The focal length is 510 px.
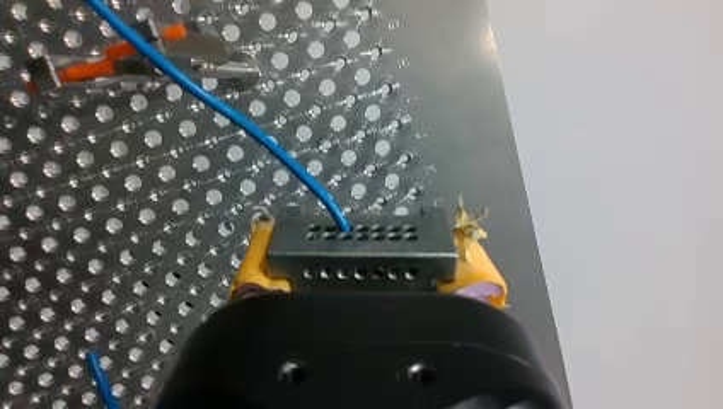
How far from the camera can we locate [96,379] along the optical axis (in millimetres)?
319

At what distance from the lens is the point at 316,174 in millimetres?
288

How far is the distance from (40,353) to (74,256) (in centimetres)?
6.9

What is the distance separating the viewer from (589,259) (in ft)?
1.039

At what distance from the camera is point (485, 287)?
0.119 meters

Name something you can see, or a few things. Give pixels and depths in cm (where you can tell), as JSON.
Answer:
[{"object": "thin blue cable", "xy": [231, 116]}, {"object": "dark grey connector block", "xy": [358, 244], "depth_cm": 12.2}]

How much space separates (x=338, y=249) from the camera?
0.394ft

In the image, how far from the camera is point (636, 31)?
0.282 m

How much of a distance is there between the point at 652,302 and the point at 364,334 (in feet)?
1.015

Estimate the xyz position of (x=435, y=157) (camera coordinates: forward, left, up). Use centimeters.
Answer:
(28.8, -4.3, 3.0)

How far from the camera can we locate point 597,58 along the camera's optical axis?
28.5 cm

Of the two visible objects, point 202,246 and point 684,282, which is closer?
point 202,246

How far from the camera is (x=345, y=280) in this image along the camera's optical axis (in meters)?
0.122

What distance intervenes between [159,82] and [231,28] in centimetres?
4.9

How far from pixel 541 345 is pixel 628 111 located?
0.149m

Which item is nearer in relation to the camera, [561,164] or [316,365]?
[316,365]

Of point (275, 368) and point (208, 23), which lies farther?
point (208, 23)

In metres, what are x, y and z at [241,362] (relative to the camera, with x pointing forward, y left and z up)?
(0.076, 0.018, -0.023)
